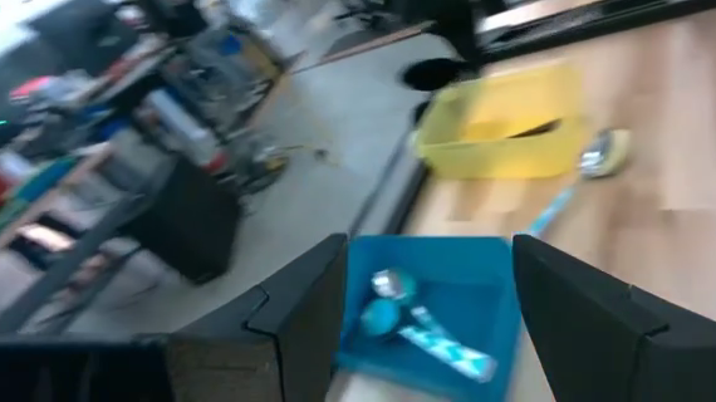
Gripper-view vertical move to the blue bin at pixel (427, 314): down
fingers to the blue bin at pixel (427, 314) forward along the tool axis: 23.3 cm
